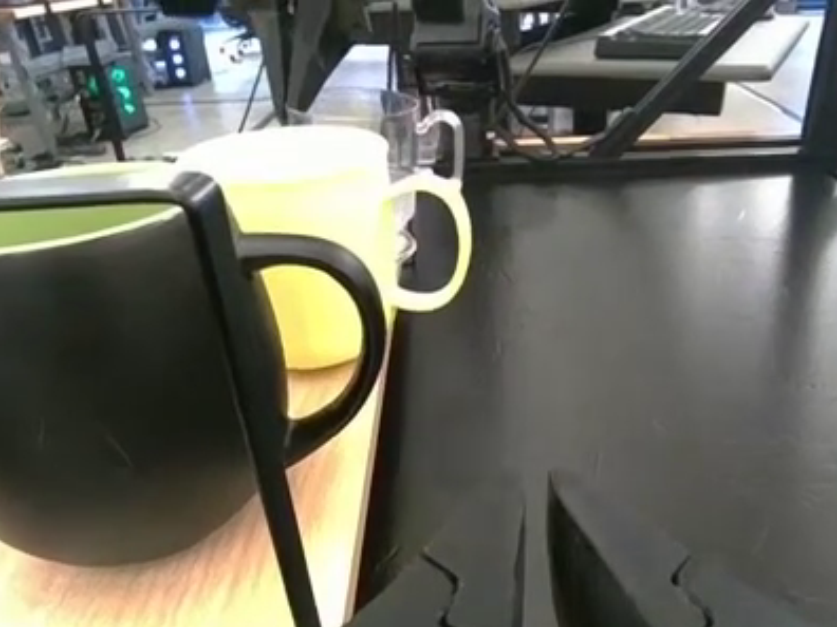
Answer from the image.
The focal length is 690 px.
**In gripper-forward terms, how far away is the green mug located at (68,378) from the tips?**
Around 54 millimetres forward.

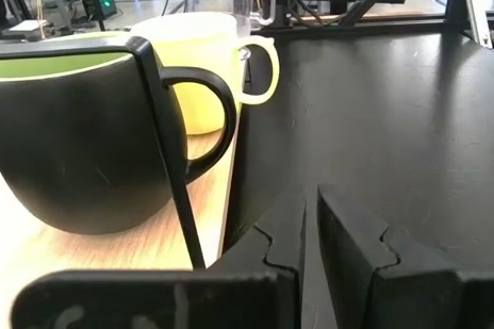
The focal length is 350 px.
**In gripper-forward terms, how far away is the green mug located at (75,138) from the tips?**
Around 54 millimetres forward.

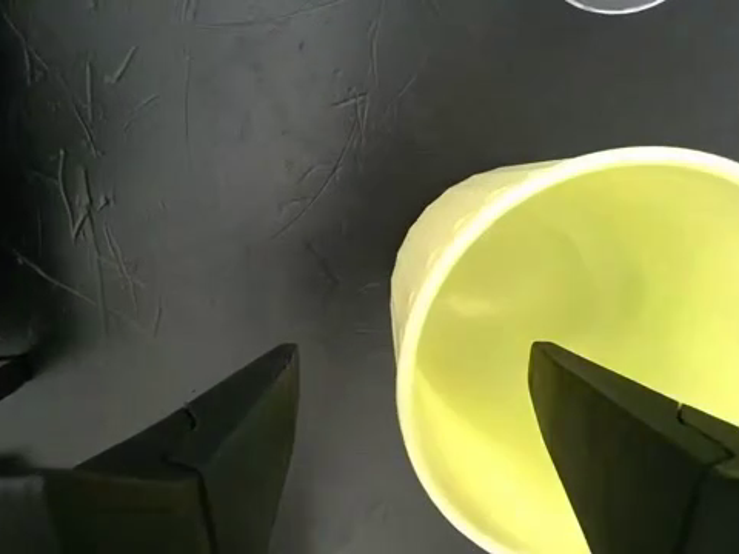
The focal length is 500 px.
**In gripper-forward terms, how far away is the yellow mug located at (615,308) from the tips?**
Around 60 millimetres forward.

